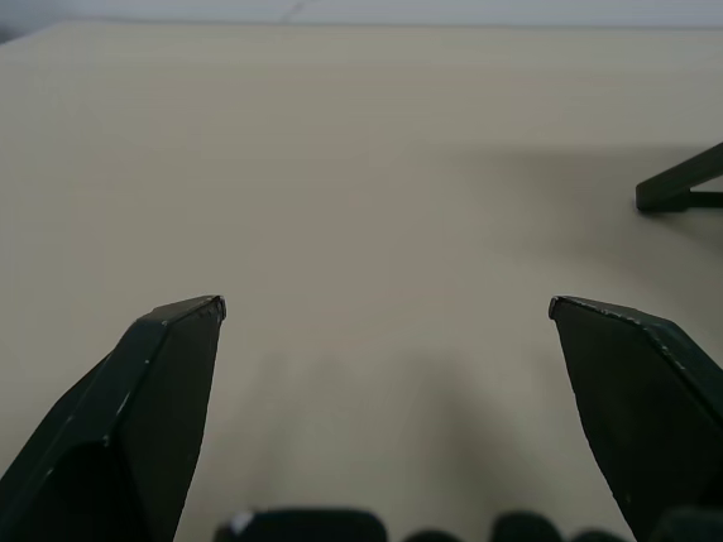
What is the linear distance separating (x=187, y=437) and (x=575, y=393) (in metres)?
0.070

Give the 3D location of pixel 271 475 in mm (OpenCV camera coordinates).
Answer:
(-20, 47, 112)

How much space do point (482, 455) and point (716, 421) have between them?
64 millimetres

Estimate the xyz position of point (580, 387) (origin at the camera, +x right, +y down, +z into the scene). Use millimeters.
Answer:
(41, 22, 92)

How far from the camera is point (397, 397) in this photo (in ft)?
0.429

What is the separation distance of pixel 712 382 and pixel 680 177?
17.5 cm

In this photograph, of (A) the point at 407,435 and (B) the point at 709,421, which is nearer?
(B) the point at 709,421

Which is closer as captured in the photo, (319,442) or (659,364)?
(659,364)

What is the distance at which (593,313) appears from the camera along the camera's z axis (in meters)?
0.089

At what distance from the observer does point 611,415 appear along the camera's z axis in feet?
0.269

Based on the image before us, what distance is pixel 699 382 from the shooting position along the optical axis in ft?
0.215

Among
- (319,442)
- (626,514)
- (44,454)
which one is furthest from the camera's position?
(319,442)

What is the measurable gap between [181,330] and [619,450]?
7.2 cm

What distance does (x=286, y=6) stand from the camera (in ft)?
1.881

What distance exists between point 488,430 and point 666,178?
0.159 metres

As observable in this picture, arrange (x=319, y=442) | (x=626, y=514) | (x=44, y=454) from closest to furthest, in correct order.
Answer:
(x=44, y=454) < (x=626, y=514) < (x=319, y=442)

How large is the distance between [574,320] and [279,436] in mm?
71

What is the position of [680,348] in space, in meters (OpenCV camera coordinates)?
(0.045, 0.011, 0.071)

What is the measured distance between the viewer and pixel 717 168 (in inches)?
7.45

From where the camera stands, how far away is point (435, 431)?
12.4 centimetres

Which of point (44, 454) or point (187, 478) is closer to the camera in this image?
point (44, 454)

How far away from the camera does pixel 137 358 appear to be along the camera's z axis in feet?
0.220

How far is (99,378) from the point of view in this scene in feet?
0.211
